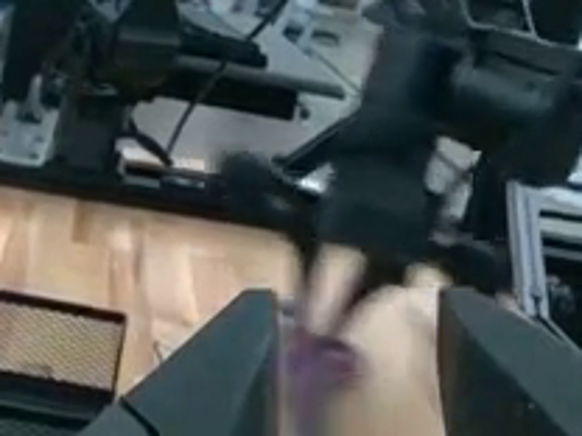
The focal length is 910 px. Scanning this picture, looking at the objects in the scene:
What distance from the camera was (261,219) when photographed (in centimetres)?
60.8

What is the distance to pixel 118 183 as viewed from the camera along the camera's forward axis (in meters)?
0.618

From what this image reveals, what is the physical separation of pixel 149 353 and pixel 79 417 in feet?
0.215

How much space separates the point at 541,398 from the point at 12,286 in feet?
1.348

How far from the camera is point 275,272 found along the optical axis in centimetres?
54.9

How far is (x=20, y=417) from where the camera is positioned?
366 millimetres

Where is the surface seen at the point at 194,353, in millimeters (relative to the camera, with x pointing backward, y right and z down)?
(-87, -9, 13)

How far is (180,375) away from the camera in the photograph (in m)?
0.081

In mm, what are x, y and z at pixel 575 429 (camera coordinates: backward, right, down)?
(-71, 22, 16)

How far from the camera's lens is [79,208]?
0.560 metres

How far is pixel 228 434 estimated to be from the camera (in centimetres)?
7.0

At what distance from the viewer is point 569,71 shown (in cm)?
43.2

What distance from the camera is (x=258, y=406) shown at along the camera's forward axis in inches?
3.14

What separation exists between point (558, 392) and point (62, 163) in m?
0.573

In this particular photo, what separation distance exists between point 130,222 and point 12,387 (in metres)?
0.192

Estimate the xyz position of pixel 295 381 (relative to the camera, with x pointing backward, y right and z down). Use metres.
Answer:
(-0.441, 0.002, 0.078)
